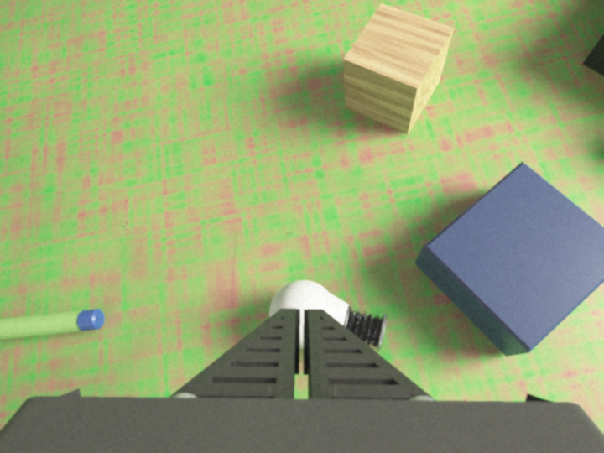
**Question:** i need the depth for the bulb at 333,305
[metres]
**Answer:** About 0.176 m.

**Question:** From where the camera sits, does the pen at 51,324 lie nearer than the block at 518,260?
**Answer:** no

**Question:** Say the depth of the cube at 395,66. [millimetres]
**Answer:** Somewhere near 195 mm.

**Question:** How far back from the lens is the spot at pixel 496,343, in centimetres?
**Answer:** I'd estimate 18.1 cm.

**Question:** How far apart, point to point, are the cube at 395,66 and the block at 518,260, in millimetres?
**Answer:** Somewhere around 102 mm.

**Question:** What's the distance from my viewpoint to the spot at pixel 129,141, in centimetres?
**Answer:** The spot at pixel 129,141 sits about 24.6 cm away.

